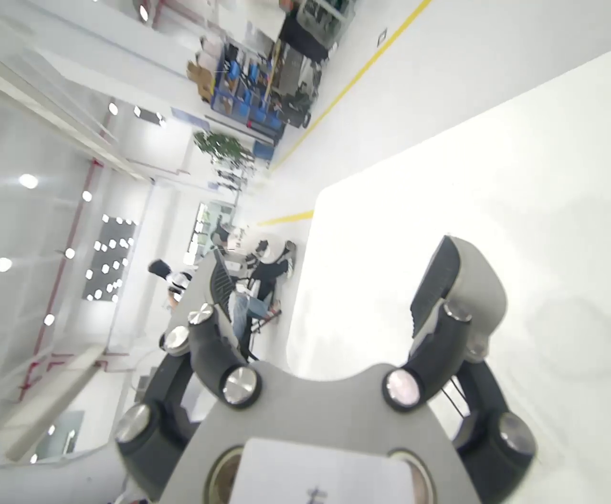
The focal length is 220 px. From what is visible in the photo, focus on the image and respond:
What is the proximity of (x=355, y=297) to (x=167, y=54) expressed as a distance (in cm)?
555.2

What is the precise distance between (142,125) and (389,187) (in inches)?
288.45

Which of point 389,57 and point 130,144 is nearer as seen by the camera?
point 389,57

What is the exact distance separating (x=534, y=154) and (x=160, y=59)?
5611 mm

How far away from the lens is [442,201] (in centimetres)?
33.2

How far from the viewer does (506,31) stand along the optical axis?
1.02 meters

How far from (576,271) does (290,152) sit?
14.206 ft

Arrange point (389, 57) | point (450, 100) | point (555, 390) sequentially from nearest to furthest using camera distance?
point (555, 390), point (450, 100), point (389, 57)

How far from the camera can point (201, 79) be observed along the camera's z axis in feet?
13.19

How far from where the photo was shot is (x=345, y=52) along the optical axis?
2.78 metres

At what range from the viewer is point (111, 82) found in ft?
11.73

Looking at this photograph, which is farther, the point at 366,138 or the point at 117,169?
the point at 117,169

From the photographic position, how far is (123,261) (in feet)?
17.15

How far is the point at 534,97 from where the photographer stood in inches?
9.90

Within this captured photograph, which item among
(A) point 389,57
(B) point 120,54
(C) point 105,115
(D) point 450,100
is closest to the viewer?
(D) point 450,100

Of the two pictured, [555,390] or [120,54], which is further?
[120,54]

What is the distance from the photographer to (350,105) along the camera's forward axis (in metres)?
2.33

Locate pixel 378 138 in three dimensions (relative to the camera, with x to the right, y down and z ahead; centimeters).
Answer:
(44.8, -80.4, 174.7)

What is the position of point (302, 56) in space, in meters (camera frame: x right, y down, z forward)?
(-0.354, -3.011, 3.573)

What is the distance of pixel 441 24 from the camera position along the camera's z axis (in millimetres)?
1402

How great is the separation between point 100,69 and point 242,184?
130.15 inches

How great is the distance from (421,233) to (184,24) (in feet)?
25.14

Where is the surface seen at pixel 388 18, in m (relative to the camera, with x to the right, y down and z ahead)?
(0.605, -2.041, 2.004)
